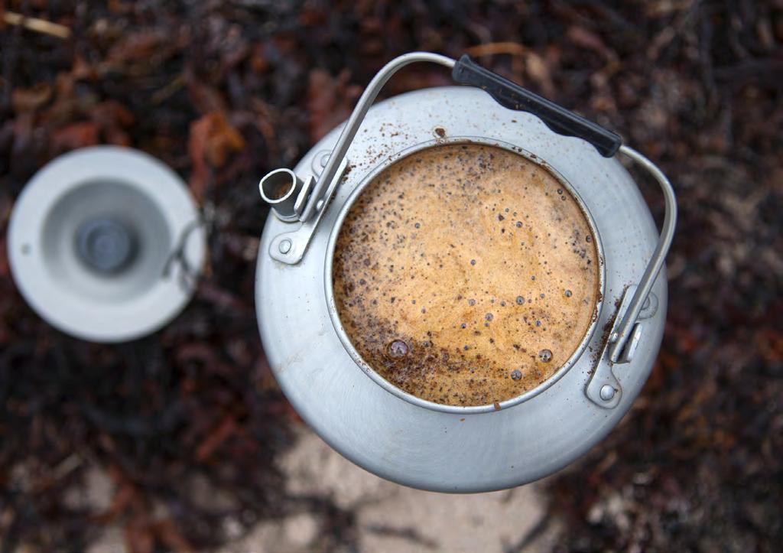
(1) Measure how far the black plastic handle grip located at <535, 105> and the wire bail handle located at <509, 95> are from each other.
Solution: 1.3 cm
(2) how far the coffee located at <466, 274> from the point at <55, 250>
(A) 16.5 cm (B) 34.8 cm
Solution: (B)
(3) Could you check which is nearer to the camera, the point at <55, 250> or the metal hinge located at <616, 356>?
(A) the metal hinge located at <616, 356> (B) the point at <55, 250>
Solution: (A)
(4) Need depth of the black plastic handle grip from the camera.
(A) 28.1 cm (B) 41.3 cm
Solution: (B)
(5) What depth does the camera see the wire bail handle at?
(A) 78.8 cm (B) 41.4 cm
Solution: (B)
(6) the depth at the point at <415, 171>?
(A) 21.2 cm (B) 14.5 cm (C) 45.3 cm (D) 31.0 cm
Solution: (C)
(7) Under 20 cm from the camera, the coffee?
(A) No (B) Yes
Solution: (A)
